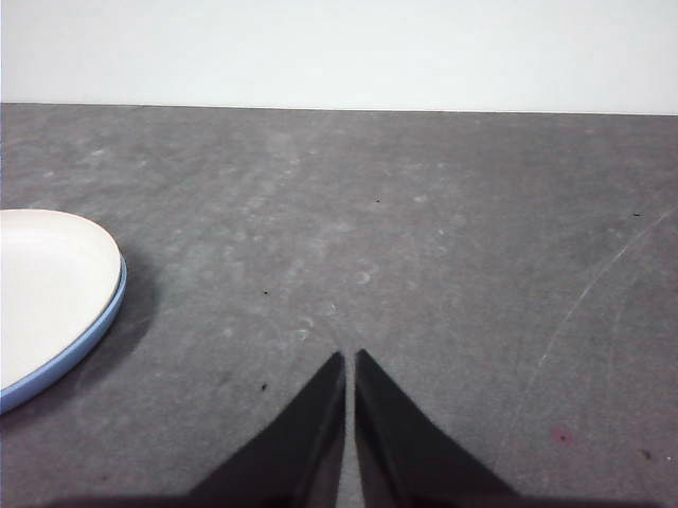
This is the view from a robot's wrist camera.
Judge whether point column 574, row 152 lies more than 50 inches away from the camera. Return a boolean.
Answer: false
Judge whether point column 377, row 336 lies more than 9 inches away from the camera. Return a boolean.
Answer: true
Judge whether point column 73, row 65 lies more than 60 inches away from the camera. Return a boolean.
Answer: false
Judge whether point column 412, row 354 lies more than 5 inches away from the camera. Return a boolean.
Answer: true
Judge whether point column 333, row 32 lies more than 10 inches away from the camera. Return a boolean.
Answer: true
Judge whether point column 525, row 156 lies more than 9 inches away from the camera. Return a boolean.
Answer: true
